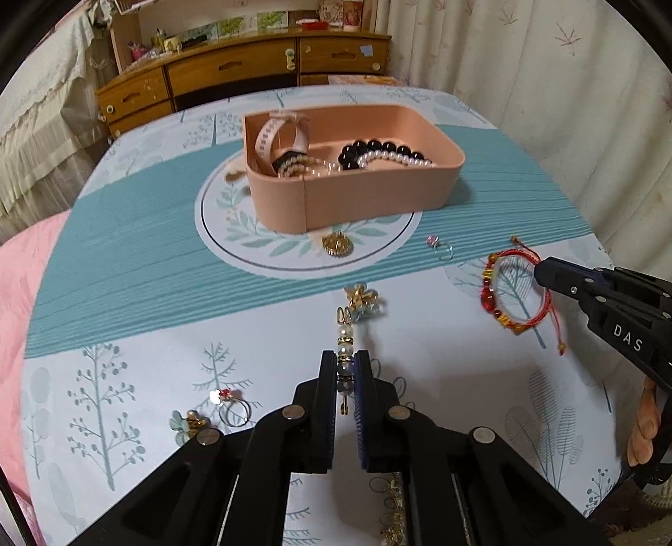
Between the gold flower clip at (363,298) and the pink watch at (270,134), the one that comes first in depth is the gold flower clip.
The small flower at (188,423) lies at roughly 0.116 m from the camera.
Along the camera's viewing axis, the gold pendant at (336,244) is 0.188 m out.
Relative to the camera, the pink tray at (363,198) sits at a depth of 0.189 m.
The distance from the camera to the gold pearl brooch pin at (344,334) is 0.135 m.
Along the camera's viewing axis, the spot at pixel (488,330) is 0.159 m out.
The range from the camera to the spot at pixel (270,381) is 0.139 m.
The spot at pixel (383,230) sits 0.204 m from the camera.
